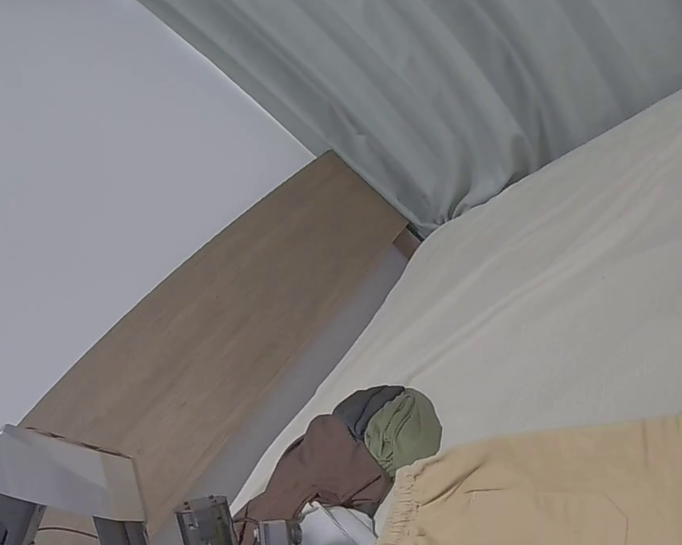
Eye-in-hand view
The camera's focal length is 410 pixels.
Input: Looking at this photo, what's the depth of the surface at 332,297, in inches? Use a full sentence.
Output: The surface at 332,297 appears at a camera distance of 49.2 inches.
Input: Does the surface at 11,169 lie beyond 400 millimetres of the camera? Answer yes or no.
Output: yes
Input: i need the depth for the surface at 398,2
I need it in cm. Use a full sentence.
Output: From the viewpoint of this photo, the surface at 398,2 is 110.1 centimetres away.
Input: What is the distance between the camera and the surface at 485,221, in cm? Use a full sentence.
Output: Along the camera's viewing axis, the surface at 485,221 is 112.1 centimetres out.
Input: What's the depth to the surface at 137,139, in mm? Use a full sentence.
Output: Along the camera's viewing axis, the surface at 137,139 is 1252 millimetres out.
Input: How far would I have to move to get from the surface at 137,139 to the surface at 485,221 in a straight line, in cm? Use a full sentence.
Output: Taking depth into account, the surface at 137,139 and the surface at 485,221 are 108.3 centimetres apart.
